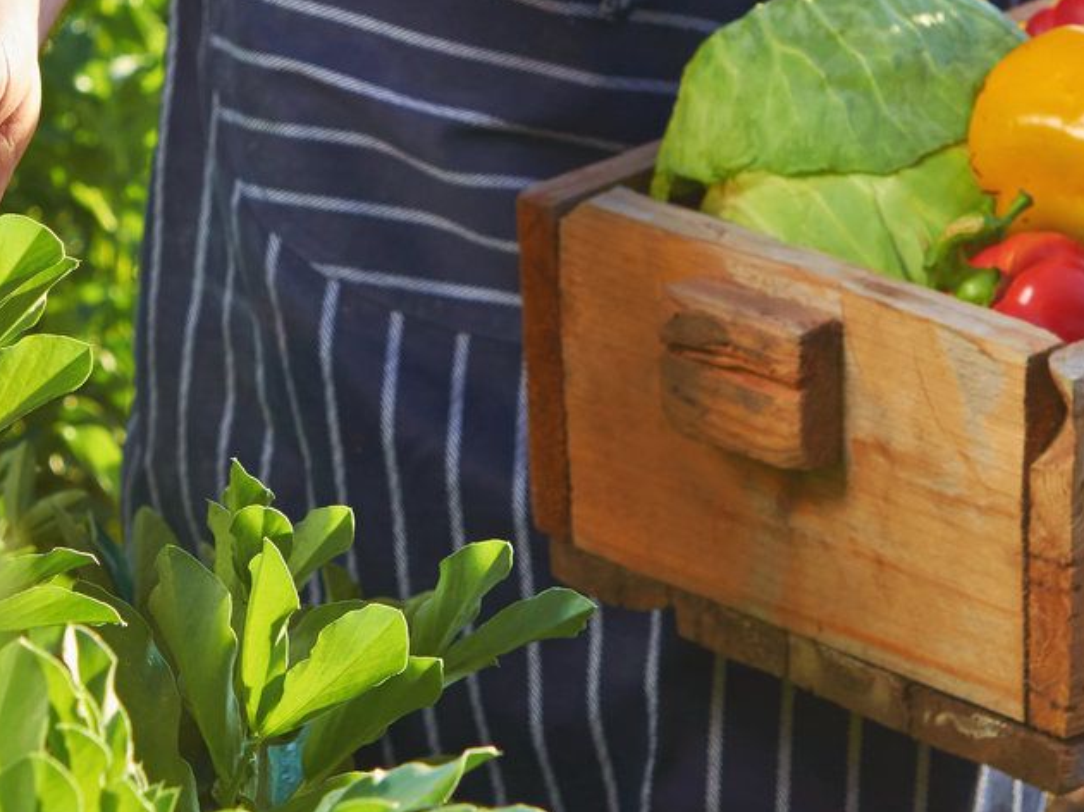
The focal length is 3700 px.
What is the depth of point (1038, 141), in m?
1.346
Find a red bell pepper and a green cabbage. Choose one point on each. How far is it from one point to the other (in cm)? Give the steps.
Red bell pepper: pixel (1062, 286), depth ~ 128.7 cm
Green cabbage: pixel (838, 117), depth ~ 137.0 cm
Gap across the image ~ 9.5 cm
Depth gap = 137.0 - 128.7 = 8.3 cm
Distance = sqrt(gap across the image**2 + depth gap**2) = sqrt(9.5**2 + 8.3**2) = 12.6 cm
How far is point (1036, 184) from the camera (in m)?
1.353
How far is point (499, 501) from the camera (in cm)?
151.7
